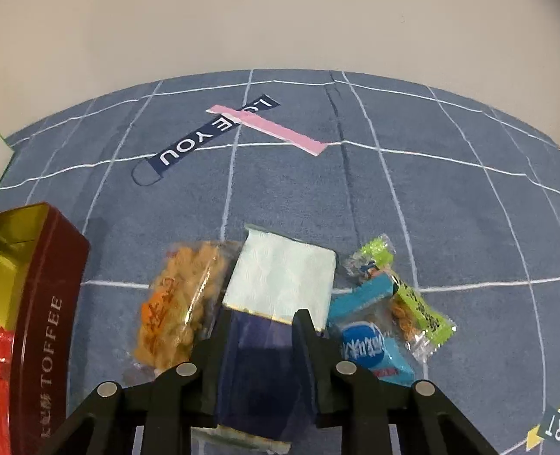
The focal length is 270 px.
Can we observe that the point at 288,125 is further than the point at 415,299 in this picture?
Yes

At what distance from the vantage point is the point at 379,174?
0.651 ft

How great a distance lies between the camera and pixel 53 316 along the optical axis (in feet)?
0.38

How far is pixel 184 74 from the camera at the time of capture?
310 millimetres

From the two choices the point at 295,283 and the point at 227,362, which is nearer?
the point at 227,362

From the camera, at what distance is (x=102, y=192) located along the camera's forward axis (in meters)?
0.20

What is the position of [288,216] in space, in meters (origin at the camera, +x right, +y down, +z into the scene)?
(0.006, -0.007, 0.176)

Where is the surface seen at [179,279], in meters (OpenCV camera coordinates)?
(-0.052, 0.026, 0.129)

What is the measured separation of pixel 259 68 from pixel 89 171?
0.24 meters

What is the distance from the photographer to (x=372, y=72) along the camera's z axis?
30.2 centimetres

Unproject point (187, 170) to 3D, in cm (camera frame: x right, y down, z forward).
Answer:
(-7.4, -4.8, 20.4)

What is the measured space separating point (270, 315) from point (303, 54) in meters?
0.32

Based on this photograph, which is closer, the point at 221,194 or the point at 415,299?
the point at 415,299

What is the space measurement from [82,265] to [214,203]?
0.11 metres

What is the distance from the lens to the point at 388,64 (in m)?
0.29

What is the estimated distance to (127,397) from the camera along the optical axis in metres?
0.06

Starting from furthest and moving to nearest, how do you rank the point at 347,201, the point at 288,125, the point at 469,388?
the point at 288,125, the point at 347,201, the point at 469,388

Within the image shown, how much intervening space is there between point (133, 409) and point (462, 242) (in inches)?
8.44

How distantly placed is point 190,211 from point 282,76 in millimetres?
219

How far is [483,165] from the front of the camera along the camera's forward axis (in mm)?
214

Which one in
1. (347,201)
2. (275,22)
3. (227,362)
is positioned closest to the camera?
(227,362)

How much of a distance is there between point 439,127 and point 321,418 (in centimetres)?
29.8

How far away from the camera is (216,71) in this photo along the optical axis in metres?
0.31
